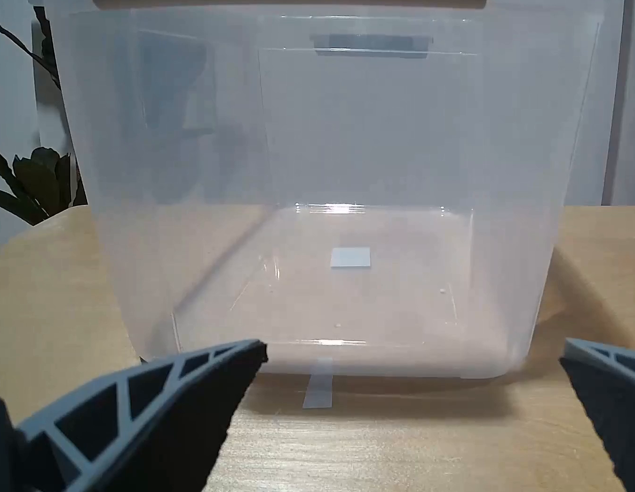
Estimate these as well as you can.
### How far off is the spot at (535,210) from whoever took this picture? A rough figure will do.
The depth of the spot at (535,210) is 20 centimetres.

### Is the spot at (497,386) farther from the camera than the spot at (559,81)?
Yes.

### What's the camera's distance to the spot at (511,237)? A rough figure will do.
The camera sees the spot at (511,237) at a depth of 21 centimetres.

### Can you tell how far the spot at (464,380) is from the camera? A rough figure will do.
From the lens, the spot at (464,380) is about 25 centimetres away.

